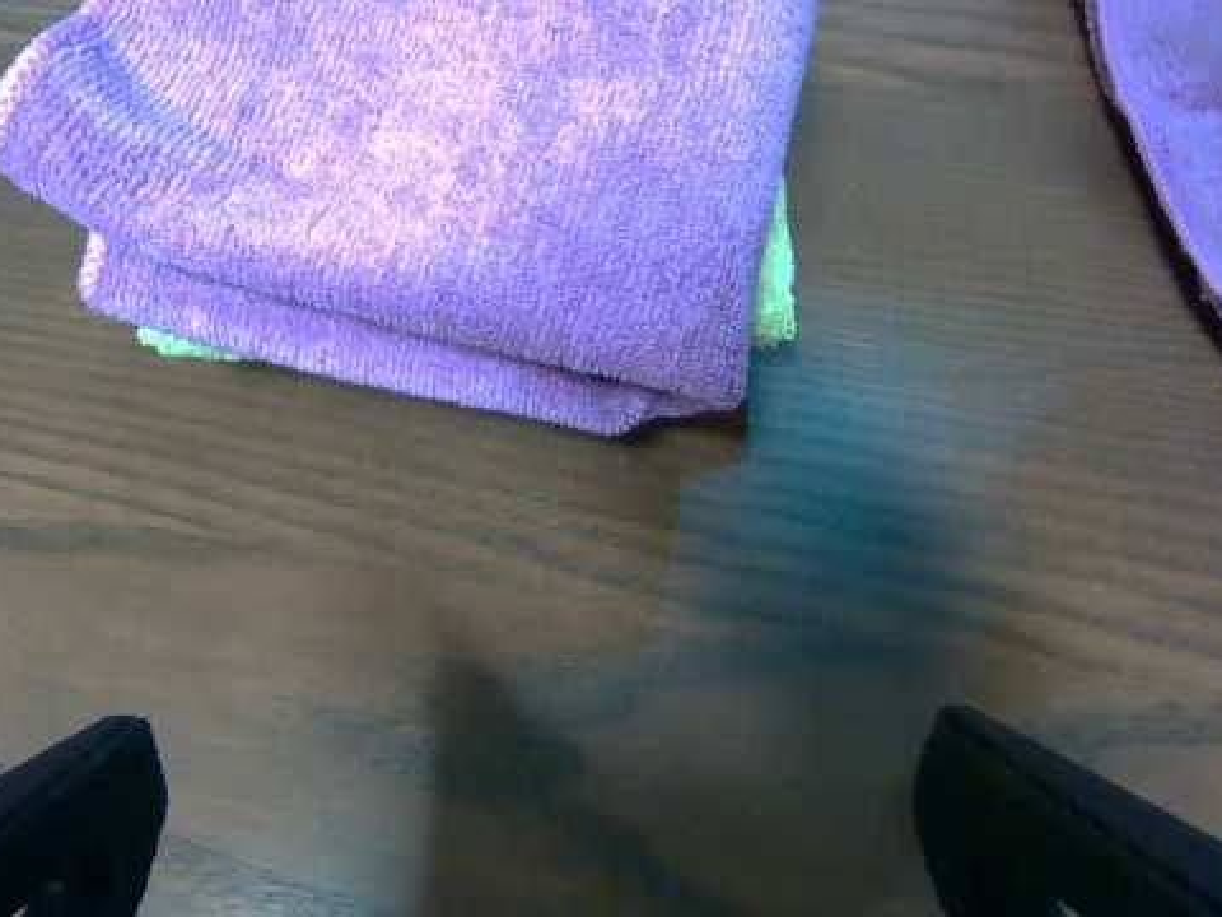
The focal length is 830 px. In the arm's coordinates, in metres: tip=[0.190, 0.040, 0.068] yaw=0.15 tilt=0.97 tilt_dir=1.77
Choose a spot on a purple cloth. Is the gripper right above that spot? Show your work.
Purple cloth: at (423, 199)
Going straight down, the gripper lands at: (542, 825)
Offset right in the picture ≈ -0.017 m
Offset up in the picture ≈ 0.097 m
Picture right, in the arm's axes = (cos(yaw), sin(yaw)) = (cos(0.15), sin(0.15)) = (0.989, 0.149)
Picture up, in the arm's axes = (-sin(yaw), cos(yaw)) = (-0.149, 0.989)
Move = offset right × picture right + offset up × picture up = -0.017 × (0.989, 0.149) + 0.097 × (-0.149, 0.989) = (-0.031, 0.093) m
Target = tip + move = (0.190, 0.040) + (-0.031, 0.093) = (0.159, 0.133) m
Distance to move = √((-0.031)² + 0.093²) = 0.098 m
Lined up (within 0.02 m)? 0.098 ≥ 0.02, so no
